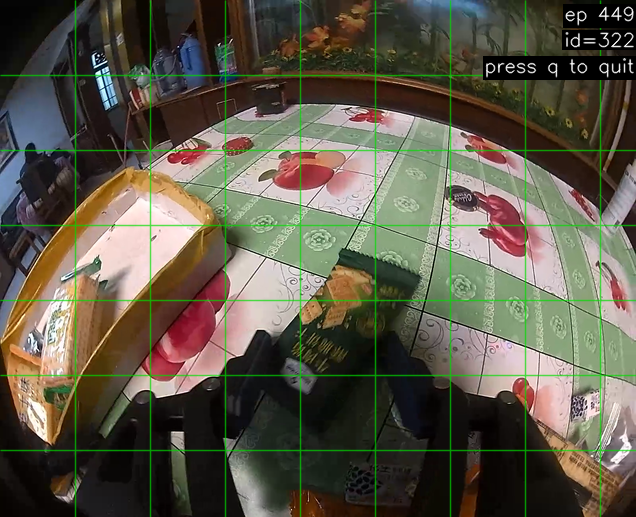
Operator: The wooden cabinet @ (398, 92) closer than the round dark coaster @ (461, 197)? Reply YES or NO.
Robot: NO.
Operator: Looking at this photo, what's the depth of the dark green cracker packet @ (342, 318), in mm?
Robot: About 111 mm.
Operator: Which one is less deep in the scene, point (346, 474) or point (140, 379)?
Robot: Point (346, 474).
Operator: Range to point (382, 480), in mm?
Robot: About 84 mm.
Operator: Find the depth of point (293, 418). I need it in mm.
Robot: About 105 mm.
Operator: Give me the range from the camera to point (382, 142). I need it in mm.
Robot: About 274 mm.
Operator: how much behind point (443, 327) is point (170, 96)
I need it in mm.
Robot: About 837 mm.
